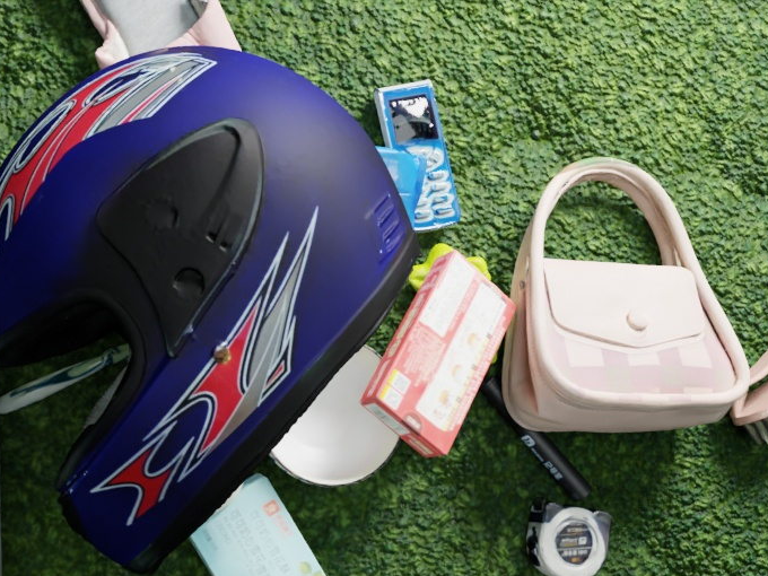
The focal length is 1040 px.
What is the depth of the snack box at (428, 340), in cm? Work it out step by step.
Endpoints: (484, 274), (399, 437)
Actual span ≈ 14.4 cm
Apparent span = √((484 - 399)² + (437 - 274)²) = 184 px
Depth = focal length × actual span / apparent span = 1040 × 14.4 / 184 = 81.4 cm
